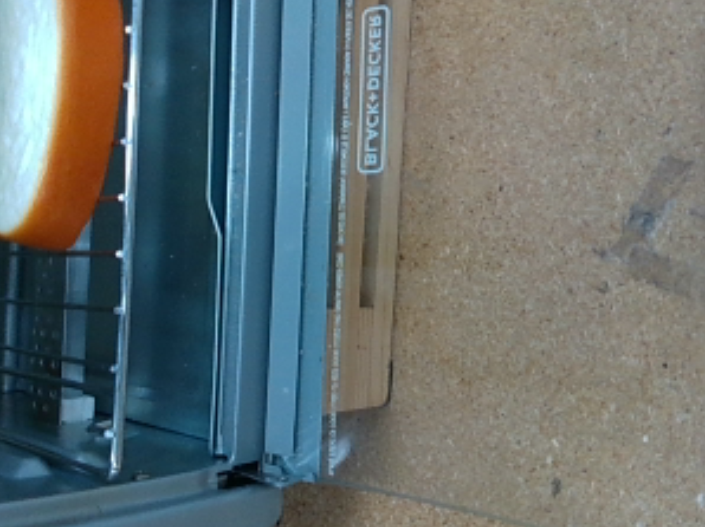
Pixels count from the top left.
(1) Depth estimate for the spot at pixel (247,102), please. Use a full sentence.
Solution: In camera coordinates, the spot at pixel (247,102) has a depth of 27.3 cm.
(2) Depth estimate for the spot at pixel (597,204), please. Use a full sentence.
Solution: In camera coordinates, the spot at pixel (597,204) has a depth of 26.7 cm.
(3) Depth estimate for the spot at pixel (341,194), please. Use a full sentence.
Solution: In camera coordinates, the spot at pixel (341,194) has a depth of 26.6 cm.
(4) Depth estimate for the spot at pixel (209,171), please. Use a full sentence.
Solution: In camera coordinates, the spot at pixel (209,171) has a depth of 27.2 cm.
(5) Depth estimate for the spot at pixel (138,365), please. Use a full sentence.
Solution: In camera coordinates, the spot at pixel (138,365) has a depth of 33.5 cm.
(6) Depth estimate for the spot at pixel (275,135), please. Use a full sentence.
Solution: In camera coordinates, the spot at pixel (275,135) has a depth of 27.7 cm.
